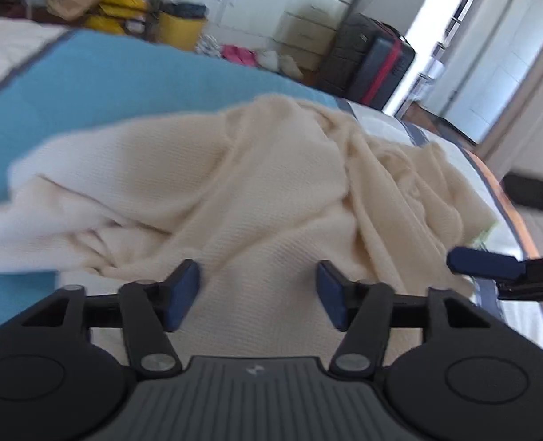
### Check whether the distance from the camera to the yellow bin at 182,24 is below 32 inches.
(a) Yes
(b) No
(b)

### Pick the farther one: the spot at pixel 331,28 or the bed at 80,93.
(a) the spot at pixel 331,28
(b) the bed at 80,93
(a)

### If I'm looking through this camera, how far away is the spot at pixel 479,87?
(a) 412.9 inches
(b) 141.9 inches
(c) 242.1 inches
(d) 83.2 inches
(d)

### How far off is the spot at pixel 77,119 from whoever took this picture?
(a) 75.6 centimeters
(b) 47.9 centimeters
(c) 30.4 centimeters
(c)

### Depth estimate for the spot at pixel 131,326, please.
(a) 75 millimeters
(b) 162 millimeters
(a)

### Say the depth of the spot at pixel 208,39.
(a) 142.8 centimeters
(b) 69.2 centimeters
(a)

